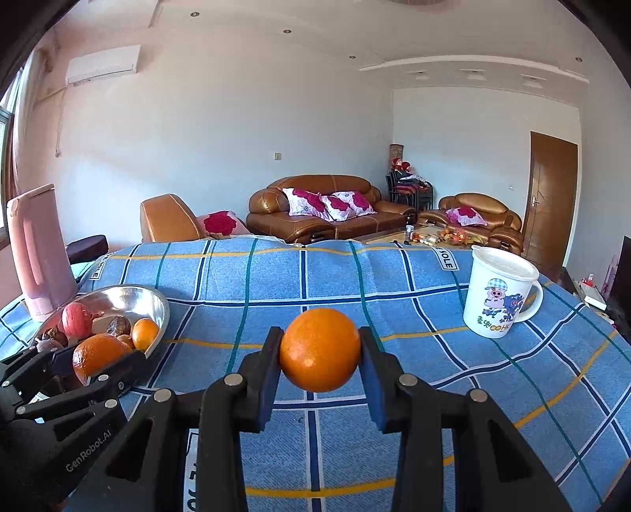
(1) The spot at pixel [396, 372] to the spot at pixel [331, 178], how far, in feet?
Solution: about 10.7 feet
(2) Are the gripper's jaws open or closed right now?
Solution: Open, around an orange
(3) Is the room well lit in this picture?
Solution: Yes, the room is bright, with daylight coming from the window side on the left.
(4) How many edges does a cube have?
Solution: A cube has twelve edges.
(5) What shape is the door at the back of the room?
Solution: The door is a tall rectangle.
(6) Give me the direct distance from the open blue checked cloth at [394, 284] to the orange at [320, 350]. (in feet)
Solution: about 0.9 feet
